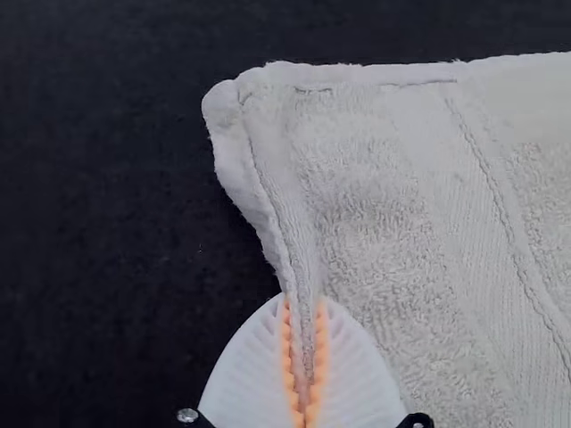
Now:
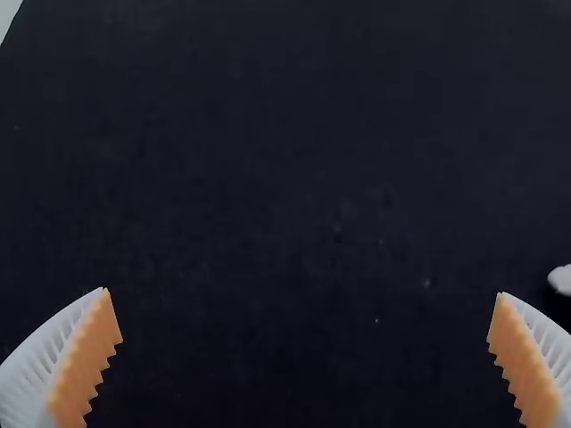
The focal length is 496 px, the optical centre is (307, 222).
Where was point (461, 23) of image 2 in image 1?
out of view
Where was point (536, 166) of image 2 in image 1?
out of view
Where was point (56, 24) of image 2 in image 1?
out of view
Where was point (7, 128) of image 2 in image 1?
out of view
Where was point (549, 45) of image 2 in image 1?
out of view
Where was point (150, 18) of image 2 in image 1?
out of view
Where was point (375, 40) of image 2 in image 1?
out of view
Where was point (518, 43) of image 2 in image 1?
out of view
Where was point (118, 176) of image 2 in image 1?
out of view
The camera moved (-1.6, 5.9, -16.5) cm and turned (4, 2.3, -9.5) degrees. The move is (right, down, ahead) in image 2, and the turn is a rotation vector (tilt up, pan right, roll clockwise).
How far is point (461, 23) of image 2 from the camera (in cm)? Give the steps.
Match in image 1: out of view, so can't triangulate
Depth ≈ 39.8 cm
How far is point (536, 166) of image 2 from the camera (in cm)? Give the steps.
Match in image 1: out of view, so can't triangulate
Depth ≈ 30.7 cm
